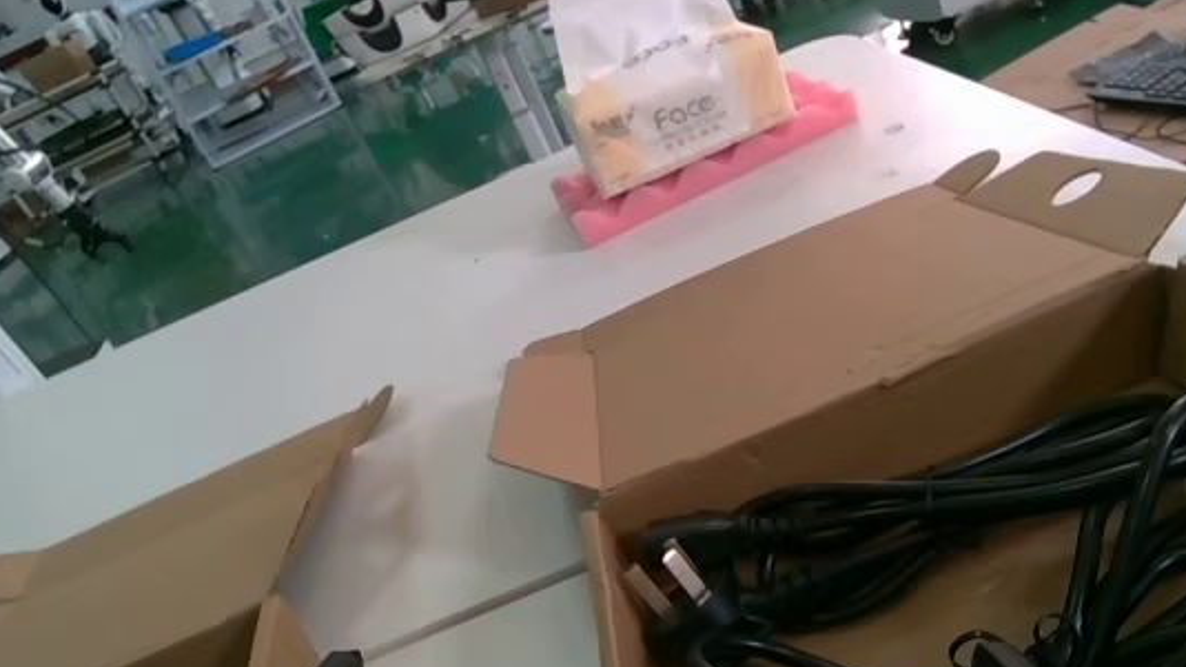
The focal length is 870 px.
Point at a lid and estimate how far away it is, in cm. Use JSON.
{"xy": [843, 306], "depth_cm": 40.8}
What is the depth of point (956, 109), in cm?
59.5
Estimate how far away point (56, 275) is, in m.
4.518
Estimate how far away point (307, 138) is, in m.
5.253
